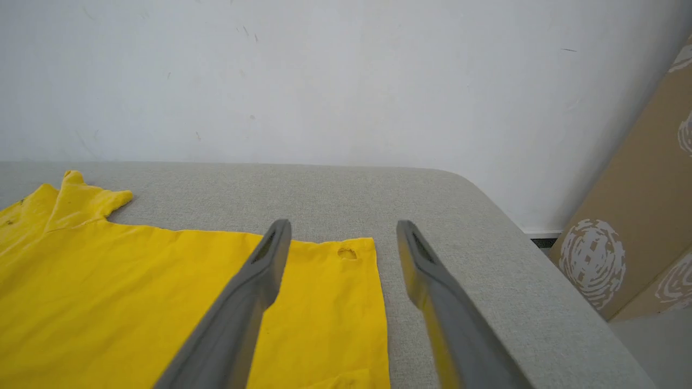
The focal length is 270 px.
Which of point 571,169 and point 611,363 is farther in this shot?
point 571,169

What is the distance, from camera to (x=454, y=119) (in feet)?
2.017

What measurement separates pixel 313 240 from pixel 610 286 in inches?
30.78

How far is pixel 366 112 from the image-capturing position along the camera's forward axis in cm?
59.3

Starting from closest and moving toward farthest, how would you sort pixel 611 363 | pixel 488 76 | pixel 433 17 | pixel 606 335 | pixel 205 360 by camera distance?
pixel 205 360, pixel 611 363, pixel 606 335, pixel 433 17, pixel 488 76

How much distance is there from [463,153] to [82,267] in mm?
712

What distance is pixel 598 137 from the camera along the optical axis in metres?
0.664

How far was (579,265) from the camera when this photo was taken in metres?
0.712

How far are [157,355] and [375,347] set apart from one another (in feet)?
0.545

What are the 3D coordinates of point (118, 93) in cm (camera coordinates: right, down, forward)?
(-46.6, -20.6, 53.2)

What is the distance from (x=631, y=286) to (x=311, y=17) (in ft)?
2.979

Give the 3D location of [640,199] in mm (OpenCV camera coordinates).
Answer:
(670, 14, 570)

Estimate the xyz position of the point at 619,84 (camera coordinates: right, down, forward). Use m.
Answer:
(0.638, -0.254, 0.586)

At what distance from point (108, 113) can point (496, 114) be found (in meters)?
0.862

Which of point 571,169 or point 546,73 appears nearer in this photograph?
point 546,73

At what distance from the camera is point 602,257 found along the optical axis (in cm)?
65.1

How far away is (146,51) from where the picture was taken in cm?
49.5

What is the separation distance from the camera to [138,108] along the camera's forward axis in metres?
0.552

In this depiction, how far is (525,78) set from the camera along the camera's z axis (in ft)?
1.872

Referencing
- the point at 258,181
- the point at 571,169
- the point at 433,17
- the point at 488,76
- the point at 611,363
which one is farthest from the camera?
the point at 571,169

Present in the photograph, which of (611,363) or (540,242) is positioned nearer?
(611,363)

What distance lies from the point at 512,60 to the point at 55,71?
932 mm

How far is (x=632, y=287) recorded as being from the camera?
577 mm
